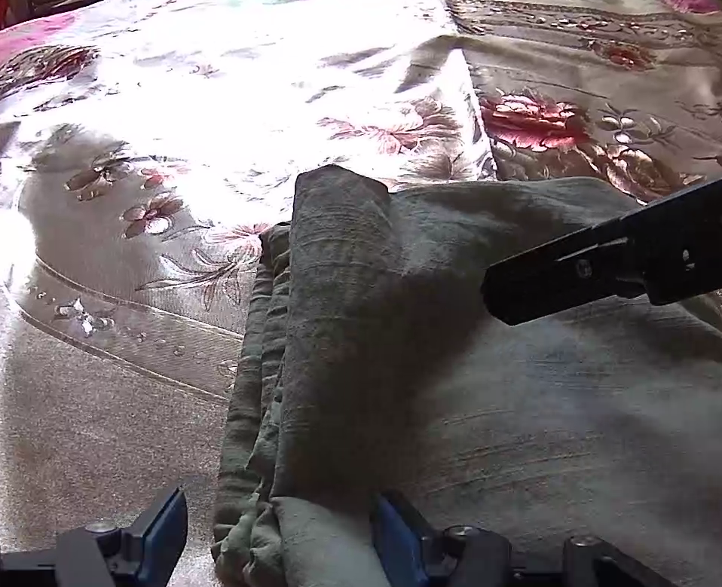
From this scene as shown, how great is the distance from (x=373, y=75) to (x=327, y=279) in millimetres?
358

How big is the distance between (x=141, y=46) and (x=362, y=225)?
21.58 inches

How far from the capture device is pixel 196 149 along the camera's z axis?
0.380 m

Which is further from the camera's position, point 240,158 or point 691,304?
point 240,158

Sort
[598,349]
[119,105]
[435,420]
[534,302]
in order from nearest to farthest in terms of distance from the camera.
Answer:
[534,302], [435,420], [598,349], [119,105]

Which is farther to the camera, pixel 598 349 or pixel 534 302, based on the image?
pixel 598 349

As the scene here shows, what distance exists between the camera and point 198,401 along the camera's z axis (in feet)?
0.695

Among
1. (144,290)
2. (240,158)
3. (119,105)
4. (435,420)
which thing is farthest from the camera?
(119,105)

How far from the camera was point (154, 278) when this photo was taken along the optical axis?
0.874 feet

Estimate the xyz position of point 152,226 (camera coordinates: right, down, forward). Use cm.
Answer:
(-11.6, -4.0, 30.1)

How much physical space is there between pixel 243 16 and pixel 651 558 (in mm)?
759

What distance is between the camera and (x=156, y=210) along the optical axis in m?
0.315

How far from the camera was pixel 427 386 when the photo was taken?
0.583ft

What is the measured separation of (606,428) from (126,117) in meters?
0.434

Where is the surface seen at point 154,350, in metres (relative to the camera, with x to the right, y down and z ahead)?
(-0.089, 0.023, 0.231)

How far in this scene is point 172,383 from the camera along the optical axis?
21.7 cm

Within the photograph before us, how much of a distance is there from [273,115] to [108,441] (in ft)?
1.020

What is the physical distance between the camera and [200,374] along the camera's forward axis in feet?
0.725

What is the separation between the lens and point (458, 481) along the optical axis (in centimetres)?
15.2

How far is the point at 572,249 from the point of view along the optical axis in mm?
137

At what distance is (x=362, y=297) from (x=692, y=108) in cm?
50.7

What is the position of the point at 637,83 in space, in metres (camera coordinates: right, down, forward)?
(0.301, -0.232, 0.526)

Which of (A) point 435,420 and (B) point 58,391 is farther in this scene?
(B) point 58,391
